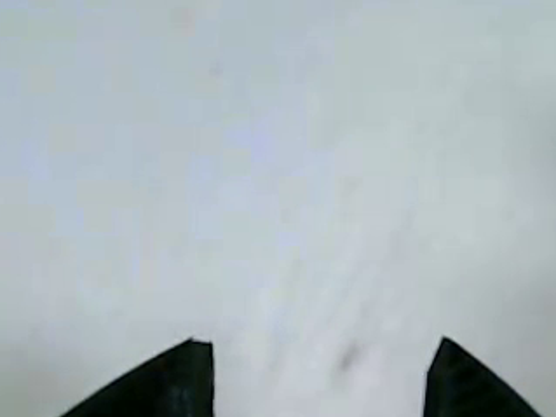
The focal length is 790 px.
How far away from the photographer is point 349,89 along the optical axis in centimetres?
30.0

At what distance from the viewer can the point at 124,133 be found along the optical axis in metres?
0.272

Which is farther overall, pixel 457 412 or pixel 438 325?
pixel 438 325

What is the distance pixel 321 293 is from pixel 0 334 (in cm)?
9.1

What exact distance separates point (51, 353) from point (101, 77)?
12.0 centimetres

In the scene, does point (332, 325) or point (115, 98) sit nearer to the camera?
point (332, 325)

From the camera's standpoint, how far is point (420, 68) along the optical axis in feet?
1.029

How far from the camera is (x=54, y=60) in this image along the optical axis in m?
0.296

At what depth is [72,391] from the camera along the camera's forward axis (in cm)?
20.3

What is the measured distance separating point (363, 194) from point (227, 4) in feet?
0.393

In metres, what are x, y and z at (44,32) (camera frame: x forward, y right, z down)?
(0.308, -0.092, -0.069)

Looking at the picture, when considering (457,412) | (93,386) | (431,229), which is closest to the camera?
(457,412)

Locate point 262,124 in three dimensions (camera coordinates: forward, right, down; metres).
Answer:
(0.281, -0.006, -0.030)

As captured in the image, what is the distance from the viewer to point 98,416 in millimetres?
110

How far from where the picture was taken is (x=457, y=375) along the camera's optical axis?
0.398 feet

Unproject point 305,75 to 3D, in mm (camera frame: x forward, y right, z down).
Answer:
(304, 11, -51)

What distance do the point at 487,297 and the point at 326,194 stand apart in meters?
0.060

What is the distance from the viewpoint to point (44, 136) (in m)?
0.268

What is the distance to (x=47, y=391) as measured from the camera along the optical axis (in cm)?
20.3

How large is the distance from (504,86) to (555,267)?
0.299 feet

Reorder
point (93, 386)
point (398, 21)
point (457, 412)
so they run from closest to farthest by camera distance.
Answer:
point (457, 412) < point (93, 386) < point (398, 21)

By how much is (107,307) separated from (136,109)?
0.087 m
